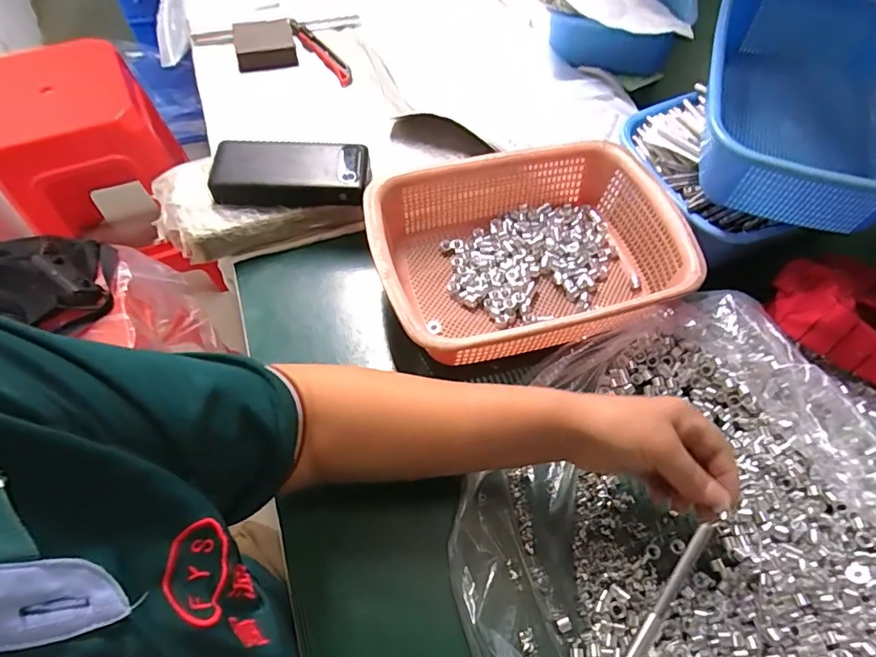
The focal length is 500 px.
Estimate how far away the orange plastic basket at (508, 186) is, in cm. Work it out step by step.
Edge pixels: (380, 282), (682, 215)
Real size ≈ 30.5 cm
Size in the image = √((682 − 380)² + (282 − 215)²) = 309 px
Distance from the camera = focal length × real size ÷ size in the image = 500 × 30.5 ÷ 309 = 49.4 cm
